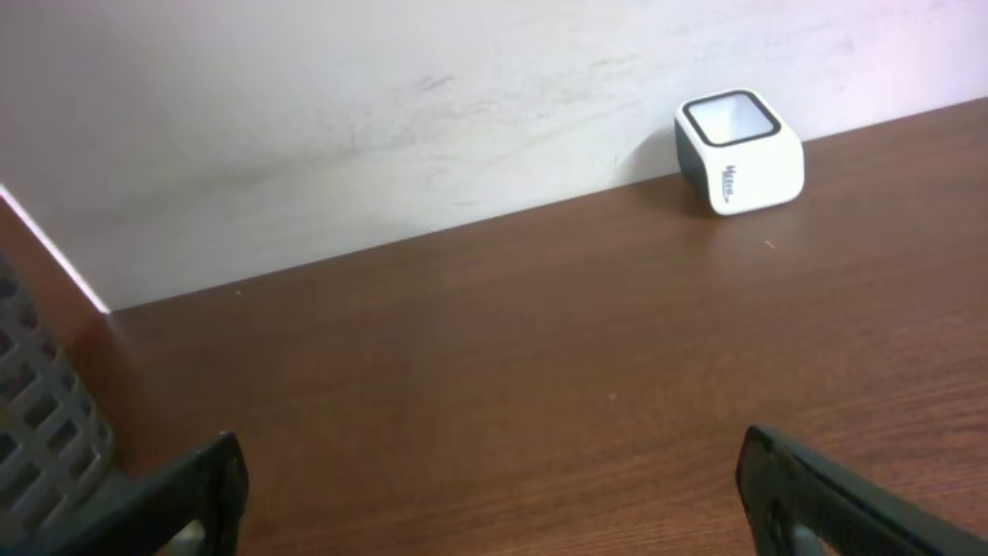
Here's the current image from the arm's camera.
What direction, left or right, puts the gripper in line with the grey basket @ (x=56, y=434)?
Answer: Left.
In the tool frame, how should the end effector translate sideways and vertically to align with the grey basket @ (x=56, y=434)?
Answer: Left by 27.5 centimeters, down by 15.2 centimeters.
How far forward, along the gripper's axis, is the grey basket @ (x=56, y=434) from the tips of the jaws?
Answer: 16.5 centimeters.
